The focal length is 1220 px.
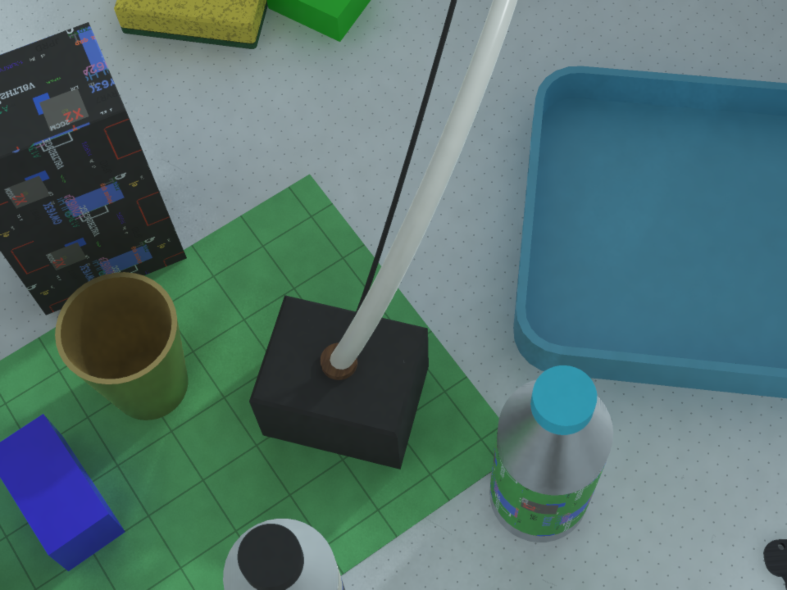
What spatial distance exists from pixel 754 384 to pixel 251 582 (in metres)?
0.332

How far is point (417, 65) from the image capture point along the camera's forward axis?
85.1 cm

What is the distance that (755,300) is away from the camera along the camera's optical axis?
2.503 feet

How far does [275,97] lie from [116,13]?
12.6cm

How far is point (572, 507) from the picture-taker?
0.645 metres

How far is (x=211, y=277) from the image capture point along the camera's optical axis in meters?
0.784

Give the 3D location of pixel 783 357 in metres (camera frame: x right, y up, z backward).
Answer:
(0.238, -0.038, -0.746)

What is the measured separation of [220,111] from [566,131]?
0.236m

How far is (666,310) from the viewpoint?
762 millimetres

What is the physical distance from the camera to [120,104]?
63.7cm

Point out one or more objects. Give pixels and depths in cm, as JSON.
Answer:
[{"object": "cup", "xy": [125, 343], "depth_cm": 74.4}, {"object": "block", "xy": [56, 494], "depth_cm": 68.4}]

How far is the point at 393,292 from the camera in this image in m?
0.638

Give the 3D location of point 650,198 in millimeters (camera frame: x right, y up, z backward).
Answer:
(167, 63, -796)

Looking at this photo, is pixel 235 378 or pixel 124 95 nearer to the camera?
pixel 235 378

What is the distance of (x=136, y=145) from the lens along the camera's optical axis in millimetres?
665

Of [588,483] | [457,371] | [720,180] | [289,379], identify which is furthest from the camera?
[720,180]

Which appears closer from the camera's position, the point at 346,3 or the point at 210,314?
the point at 210,314

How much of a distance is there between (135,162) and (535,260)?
0.854 feet
